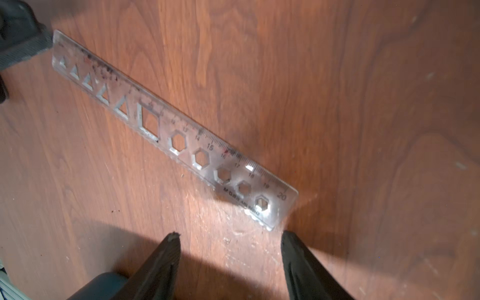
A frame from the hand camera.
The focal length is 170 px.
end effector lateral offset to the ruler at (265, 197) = right by 0.018 m
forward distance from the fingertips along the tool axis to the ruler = 0.014 m
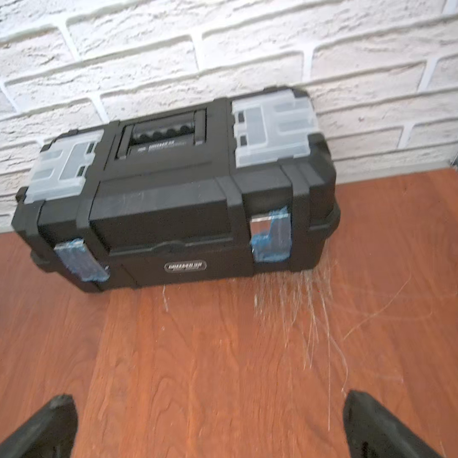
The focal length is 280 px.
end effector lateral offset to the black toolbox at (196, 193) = left by 0.023 m
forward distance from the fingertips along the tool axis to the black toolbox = 0.243 m
